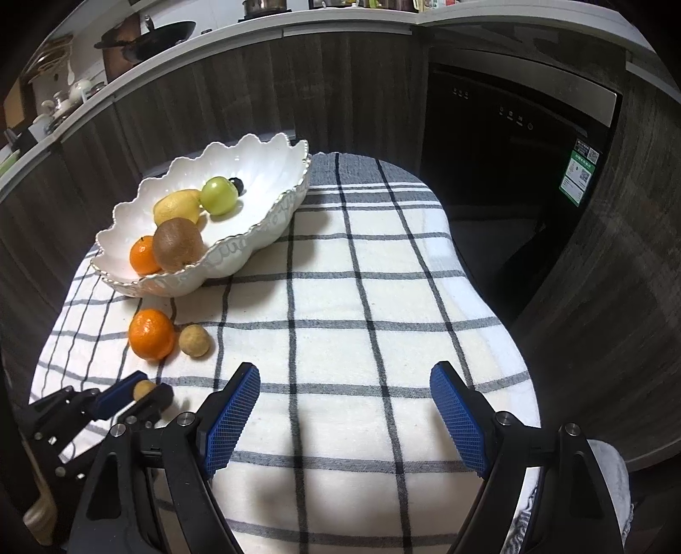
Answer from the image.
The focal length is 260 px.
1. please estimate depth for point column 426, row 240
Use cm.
25.7 centimeters
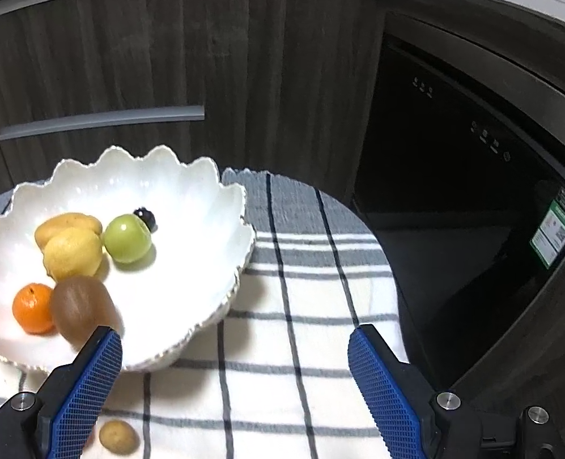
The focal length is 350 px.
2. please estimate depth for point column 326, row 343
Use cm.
29.3 centimeters
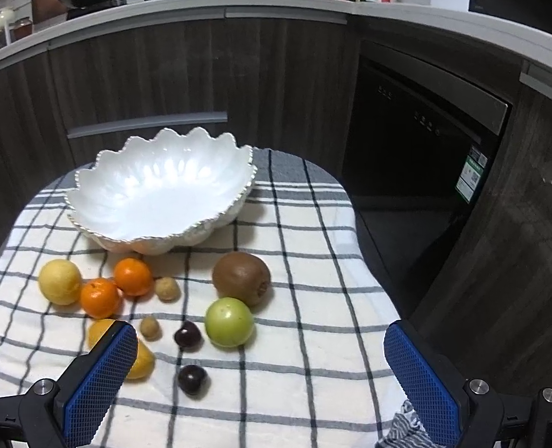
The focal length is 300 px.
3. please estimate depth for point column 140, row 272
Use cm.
30.2 centimeters
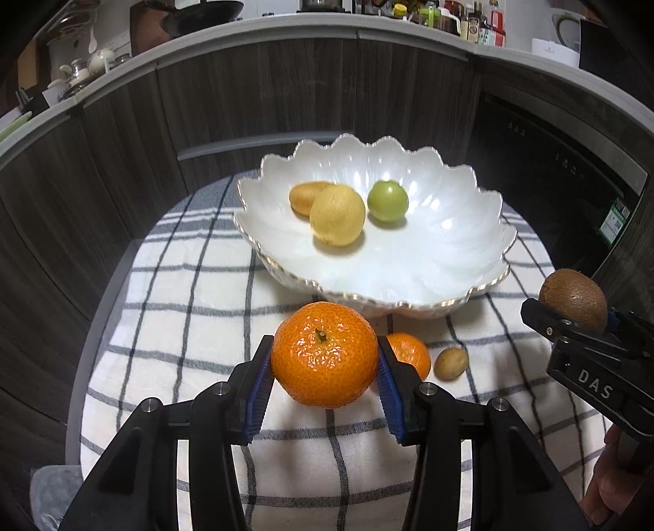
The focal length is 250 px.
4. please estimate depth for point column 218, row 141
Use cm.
66.0 centimeters
